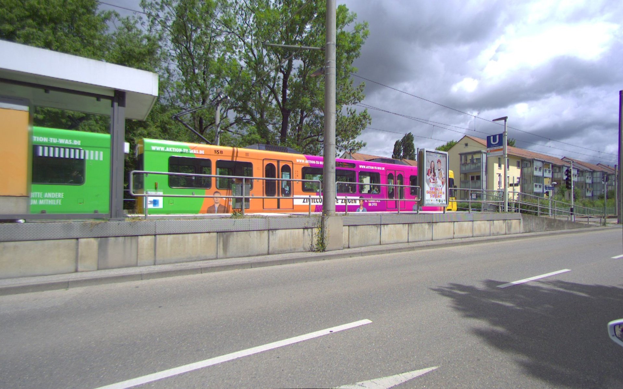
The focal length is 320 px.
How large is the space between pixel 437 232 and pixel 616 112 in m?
23.7

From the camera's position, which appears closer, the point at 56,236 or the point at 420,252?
the point at 56,236

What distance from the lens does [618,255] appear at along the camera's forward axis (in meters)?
8.97

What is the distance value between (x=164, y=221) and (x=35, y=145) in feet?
7.60

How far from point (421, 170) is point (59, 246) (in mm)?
9548

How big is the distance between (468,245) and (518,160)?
52650 mm

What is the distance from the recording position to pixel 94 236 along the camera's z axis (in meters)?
5.62

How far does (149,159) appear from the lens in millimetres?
11050

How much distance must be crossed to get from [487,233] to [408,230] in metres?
4.41

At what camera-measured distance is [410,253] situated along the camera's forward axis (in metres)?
8.34

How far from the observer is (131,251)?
233 inches

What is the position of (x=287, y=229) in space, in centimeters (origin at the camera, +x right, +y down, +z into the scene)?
(-63, 75, 773)

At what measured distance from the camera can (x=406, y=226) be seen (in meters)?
10.1

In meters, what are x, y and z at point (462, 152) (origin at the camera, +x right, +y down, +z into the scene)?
(23.61, -6.72, 50.90)

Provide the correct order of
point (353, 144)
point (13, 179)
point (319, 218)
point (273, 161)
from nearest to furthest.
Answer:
point (13, 179) < point (319, 218) < point (273, 161) < point (353, 144)

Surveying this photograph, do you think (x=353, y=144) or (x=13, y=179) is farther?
(x=353, y=144)

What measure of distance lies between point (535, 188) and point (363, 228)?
5578 cm

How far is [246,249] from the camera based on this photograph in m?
7.15

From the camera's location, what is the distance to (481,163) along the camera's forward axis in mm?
48297

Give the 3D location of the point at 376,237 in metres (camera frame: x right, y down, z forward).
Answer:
(1.85, 1.16, 9.41)

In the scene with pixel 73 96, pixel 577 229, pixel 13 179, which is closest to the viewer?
pixel 13 179

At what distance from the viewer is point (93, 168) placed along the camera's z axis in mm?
10175

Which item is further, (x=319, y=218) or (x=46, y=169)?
(x=319, y=218)
